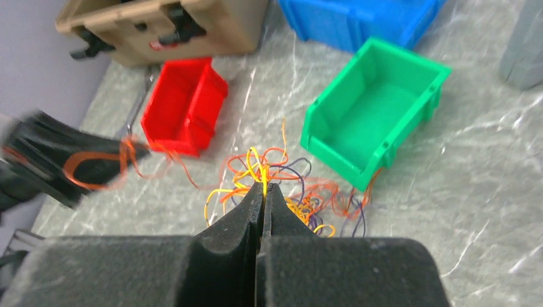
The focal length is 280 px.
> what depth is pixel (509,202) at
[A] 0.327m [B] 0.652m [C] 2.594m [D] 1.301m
[A]
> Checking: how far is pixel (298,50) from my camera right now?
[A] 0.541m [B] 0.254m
[A]
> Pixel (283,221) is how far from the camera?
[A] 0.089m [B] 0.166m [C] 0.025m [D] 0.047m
[A]
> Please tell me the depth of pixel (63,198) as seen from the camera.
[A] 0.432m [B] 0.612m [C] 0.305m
[C]
